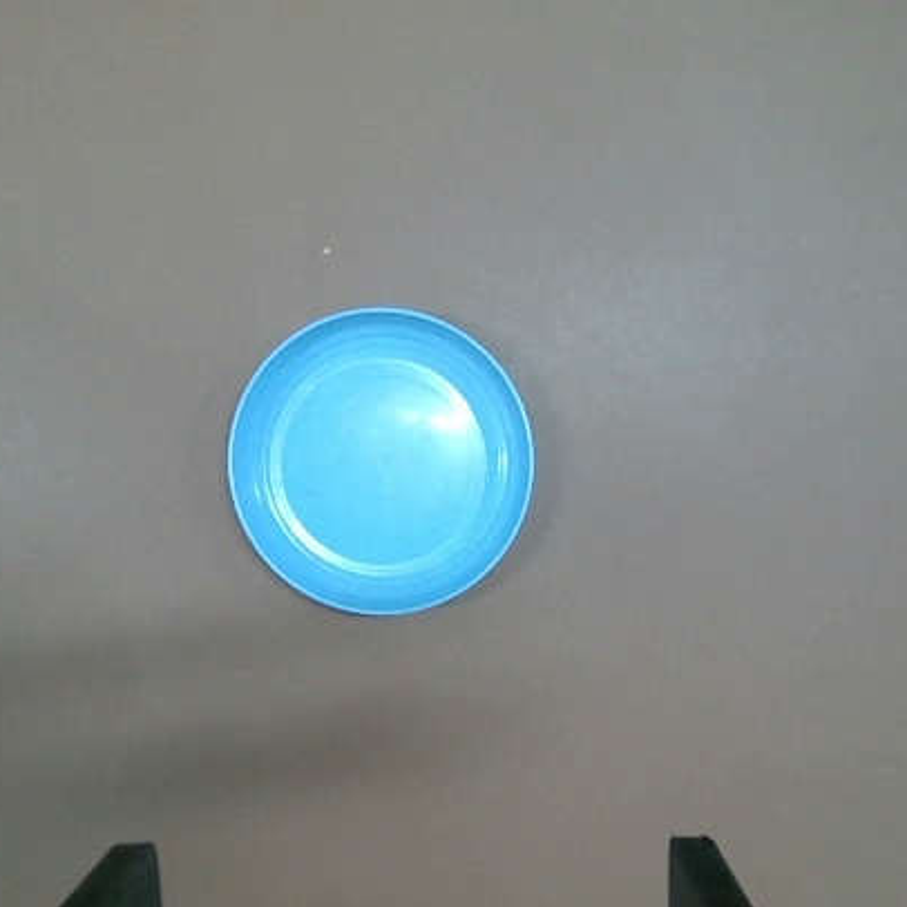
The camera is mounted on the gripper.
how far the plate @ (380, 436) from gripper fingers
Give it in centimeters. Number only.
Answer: 42.5
